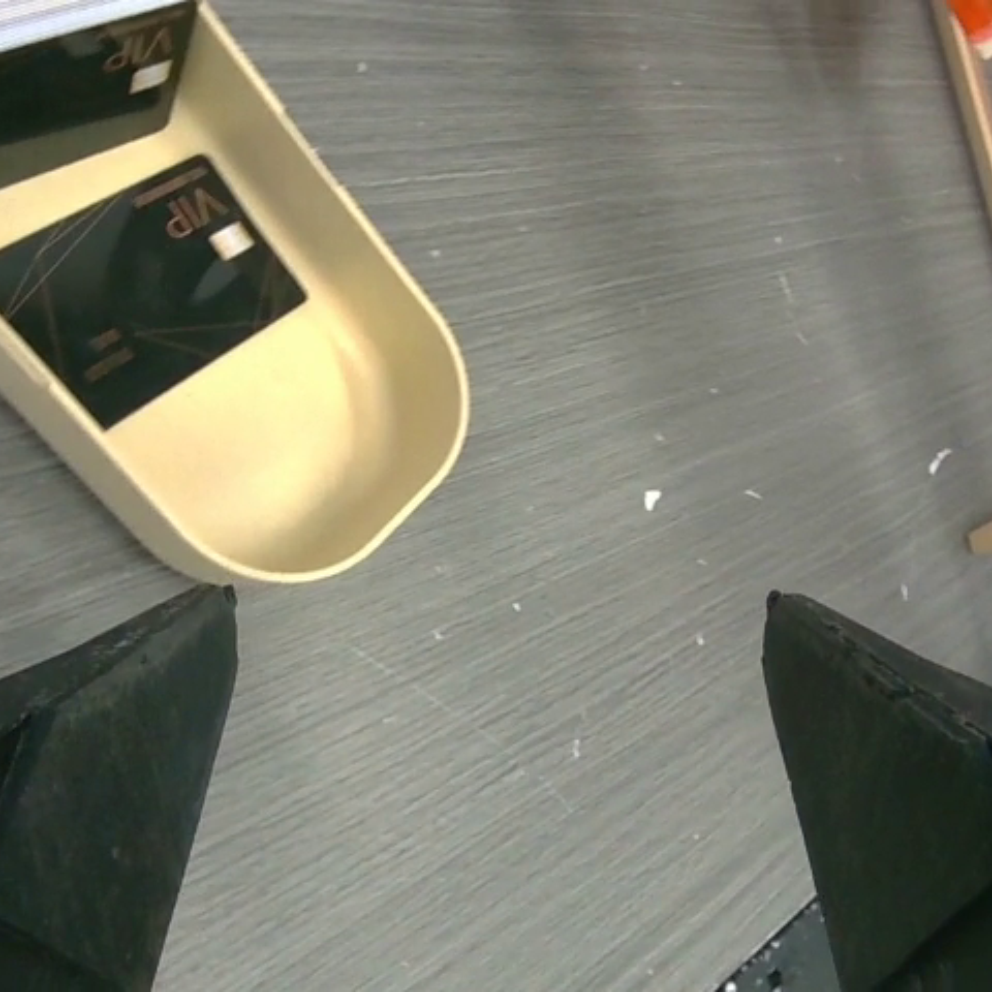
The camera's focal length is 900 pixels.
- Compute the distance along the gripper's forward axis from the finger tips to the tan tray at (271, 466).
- About 10.0 centimetres along the axis.
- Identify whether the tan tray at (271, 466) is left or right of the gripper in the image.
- Left, that's it.
